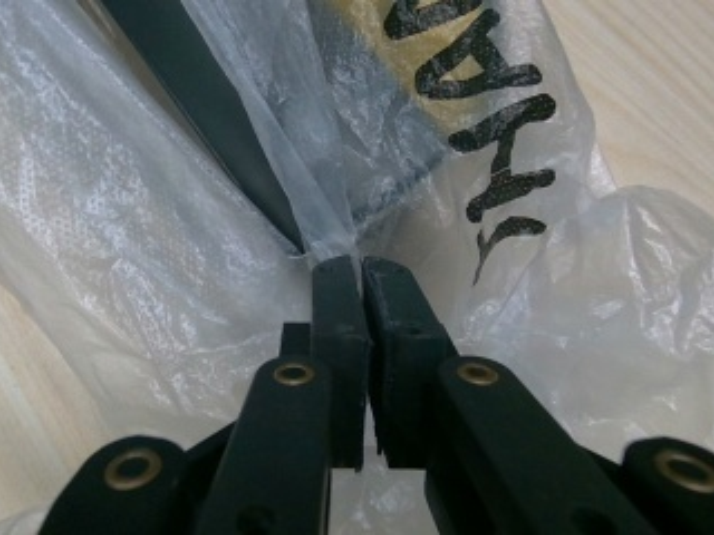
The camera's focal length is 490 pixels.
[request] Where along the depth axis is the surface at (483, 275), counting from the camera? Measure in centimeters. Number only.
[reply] 16
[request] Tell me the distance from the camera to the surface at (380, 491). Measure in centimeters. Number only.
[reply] 14
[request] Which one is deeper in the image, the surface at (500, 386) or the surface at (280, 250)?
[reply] surface at (280, 250)
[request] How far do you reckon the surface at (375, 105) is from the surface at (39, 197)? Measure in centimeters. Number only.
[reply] 11
